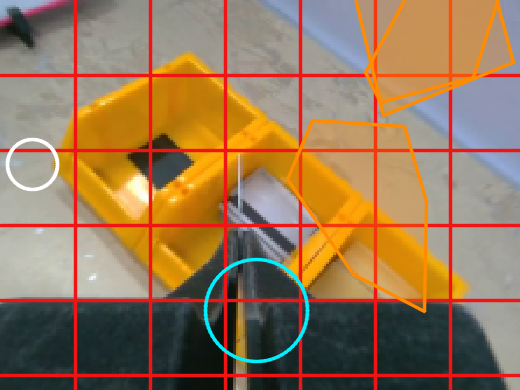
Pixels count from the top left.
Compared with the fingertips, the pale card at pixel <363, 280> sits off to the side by 0.119 m to the right.
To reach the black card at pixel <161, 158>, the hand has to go left.
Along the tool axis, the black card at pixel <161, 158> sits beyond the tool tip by 0.204 m.
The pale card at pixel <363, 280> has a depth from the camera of 0.344 m.
